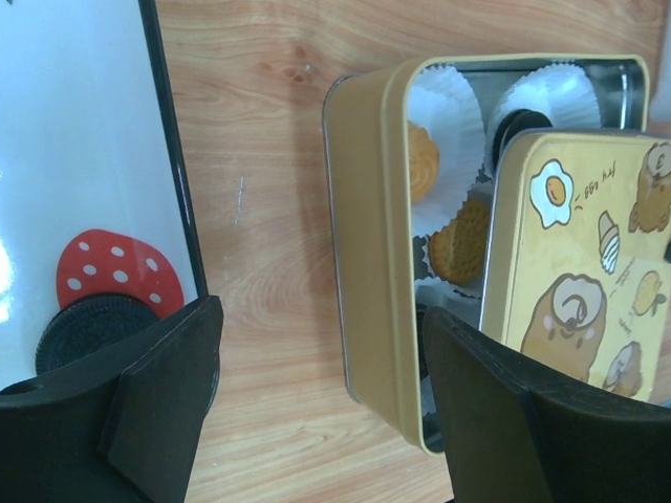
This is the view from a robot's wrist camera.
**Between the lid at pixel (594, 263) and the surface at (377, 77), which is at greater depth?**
lid at pixel (594, 263)

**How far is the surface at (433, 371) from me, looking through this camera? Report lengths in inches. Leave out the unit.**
5.3

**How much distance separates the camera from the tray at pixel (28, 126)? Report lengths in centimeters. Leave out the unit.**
15.3

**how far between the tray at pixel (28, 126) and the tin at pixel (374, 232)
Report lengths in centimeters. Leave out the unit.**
13.6

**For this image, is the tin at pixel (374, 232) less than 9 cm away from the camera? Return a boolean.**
false

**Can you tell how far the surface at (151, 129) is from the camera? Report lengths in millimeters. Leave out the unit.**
173

